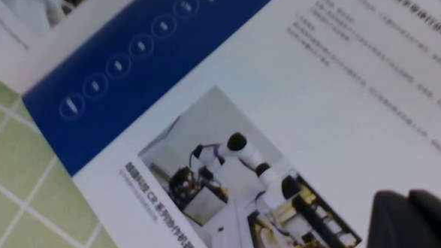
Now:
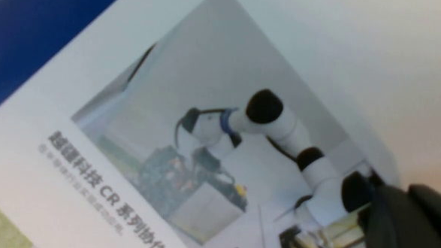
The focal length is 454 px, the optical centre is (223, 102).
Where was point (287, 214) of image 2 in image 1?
[251, 203]
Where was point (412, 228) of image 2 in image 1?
on the gripper
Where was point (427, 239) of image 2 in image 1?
on the gripper
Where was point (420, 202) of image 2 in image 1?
on the gripper
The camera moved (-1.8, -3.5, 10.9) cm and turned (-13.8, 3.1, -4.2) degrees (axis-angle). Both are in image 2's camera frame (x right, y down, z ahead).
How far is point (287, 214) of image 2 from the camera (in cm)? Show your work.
Same point in image 1: (251, 203)
Lens distortion: small
Corrected for the turn = (251, 203) rotated by (13.8, -3.1, 4.2) degrees = (223, 93)
Shift in y = 93 - 214 = -121 px
Pixels from centre = 93 - 102 = -9 px
Depth = (focal length × move down - pixels from centre × move ahead) / shift = (454 × (-3.5) - (-9) × 10.9) / (-121) = (-1589 - (-98.1)) / (-121) = -1490.9 / (-121) = 12.3 cm
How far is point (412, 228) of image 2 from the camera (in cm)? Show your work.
Same point in image 1: it moves with the camera, so can't triangulate
Depth by eye ≈ 9.4 cm
